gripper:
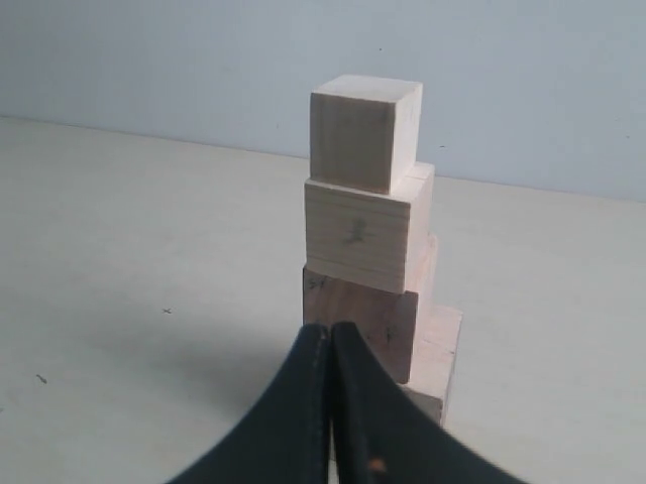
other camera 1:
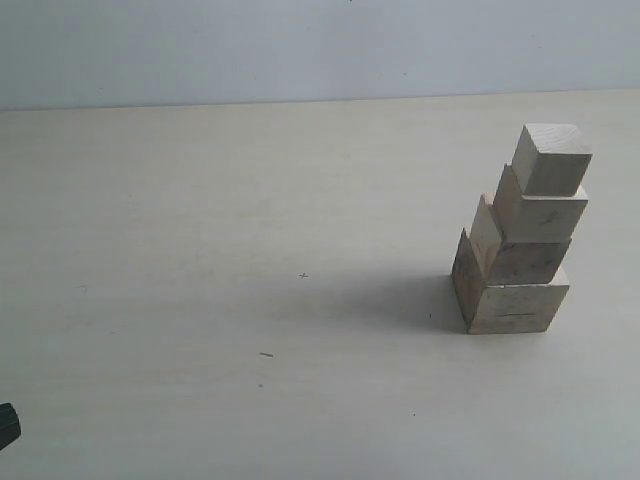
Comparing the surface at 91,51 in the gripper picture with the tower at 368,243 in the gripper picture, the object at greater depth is the surface at 91,51 in the gripper picture.
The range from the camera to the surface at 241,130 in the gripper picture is 76.4 cm.
